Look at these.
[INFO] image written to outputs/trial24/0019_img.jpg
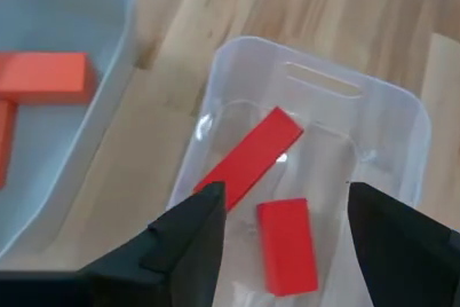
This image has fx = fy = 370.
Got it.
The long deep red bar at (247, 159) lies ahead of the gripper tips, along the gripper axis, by 150 millimeters.
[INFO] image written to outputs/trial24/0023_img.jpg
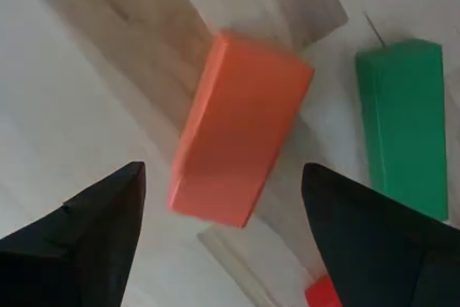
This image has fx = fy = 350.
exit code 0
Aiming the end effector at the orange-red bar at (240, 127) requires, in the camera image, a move up.
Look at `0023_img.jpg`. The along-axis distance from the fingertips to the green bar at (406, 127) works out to 24 millimeters.
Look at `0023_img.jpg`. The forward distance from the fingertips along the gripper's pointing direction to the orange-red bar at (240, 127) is 8 millimeters.
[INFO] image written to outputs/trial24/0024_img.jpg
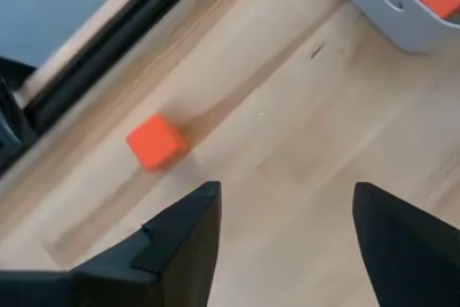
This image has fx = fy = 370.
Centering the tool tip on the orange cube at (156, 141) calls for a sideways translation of 85 millimeters left.
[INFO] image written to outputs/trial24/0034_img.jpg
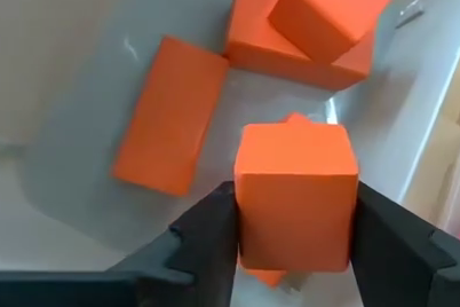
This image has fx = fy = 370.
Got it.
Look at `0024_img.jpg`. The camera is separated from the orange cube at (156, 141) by 266 millimeters.
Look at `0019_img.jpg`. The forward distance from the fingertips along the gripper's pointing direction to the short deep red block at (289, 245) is 111 millimeters.
